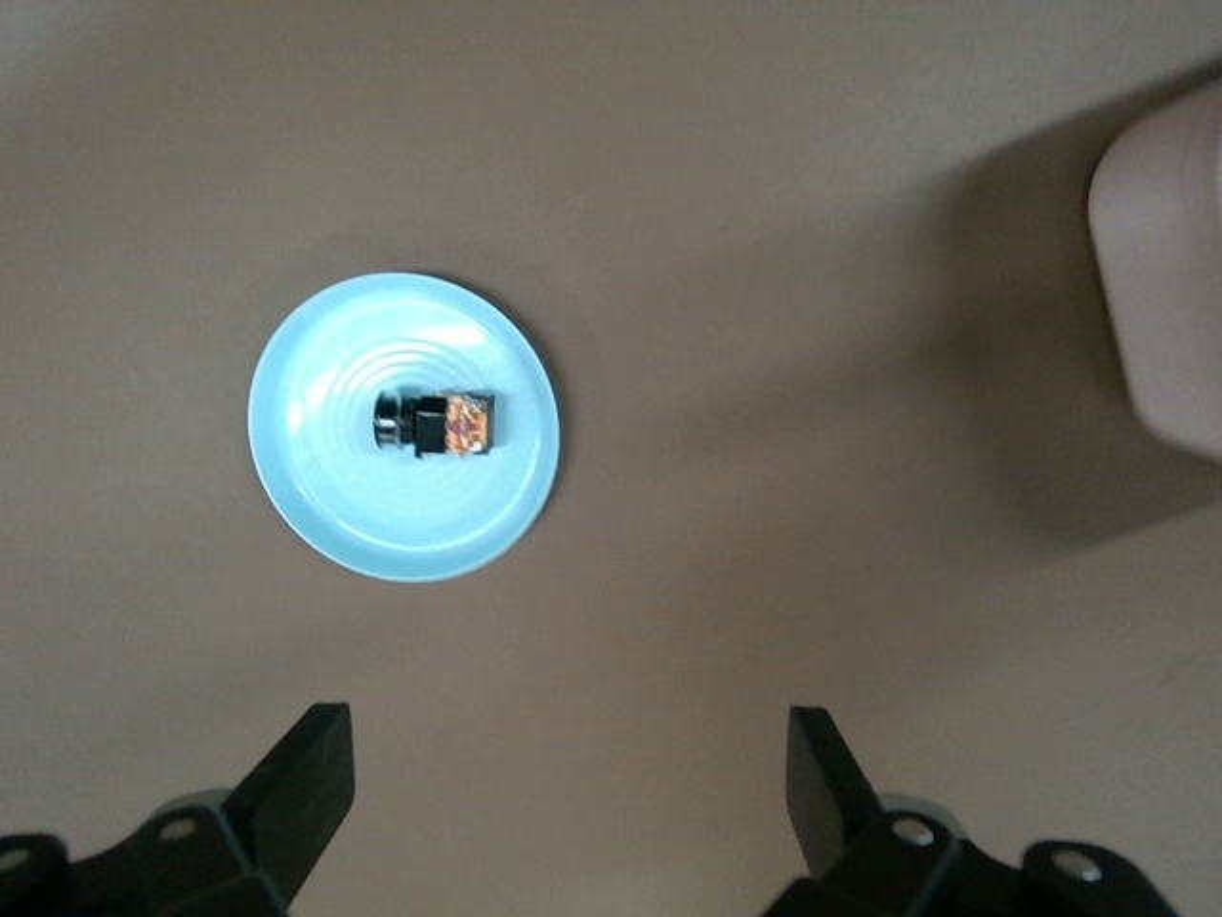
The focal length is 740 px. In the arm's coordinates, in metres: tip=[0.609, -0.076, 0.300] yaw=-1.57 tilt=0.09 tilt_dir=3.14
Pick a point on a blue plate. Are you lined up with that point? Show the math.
Blue plate: pixel (325, 490)
Going straight down, the gripper lands at: (600, 479)
Offset right in the image ~ -0.171 m
Offset up in the image ~ -0.002 m
Image right, in the arm's axes = (cos(yaw), sin(yaw)) = (cos(-1.57), sin(-1.57)) = (0.001, -1.000)
Image up, in the arm's axes = (-sin(yaw), cos(yaw)) = (1.000, 0.001)
Move = offset right * image right + offset up * image up = -0.171 * (0.001, -1.000) + (-0.002) * (1.000, 0.001) = (-0.002, 0.171) m
Target = tip + move = (0.609, -0.076) + (-0.002, 0.171) = (0.607, 0.095) m
Distance to move = sqrt((-0.002)**2 + 0.171**2) = 0.171 m
Lined up (within 0.02 m)? 0.171 >= 0.02, so no
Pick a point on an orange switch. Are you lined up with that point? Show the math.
Orange switch: pixel (442, 425)
Going straight down, the gripper lands at: (600, 479)
Offset right in the image ~ -0.091 m
Offset up in the image ~ 0.040 m
Image right, in the arm's axes = (cos(yaw), sin(yaw)) = (cos(-1.57), sin(-1.57)) = (0.001, -1.000)
Image up, in the arm's axes = (-sin(yaw), cos(yaw)) = (1.000, 0.001)
Move = offset right * image right + offset up * image up = -0.091 * (0.001, -1.000) + 0.040 * (1.000, 0.001) = (0.040, 0.091) m
Target = tip + move = (0.609, -0.076) + (0.040, 0.091) = (0.649, 0.015) m
Distance to move = sqrt(0.040**2 + 0.091**2) = 0.099 m
Lined up (within 0.02 m)? 0.099 >= 0.02, so no
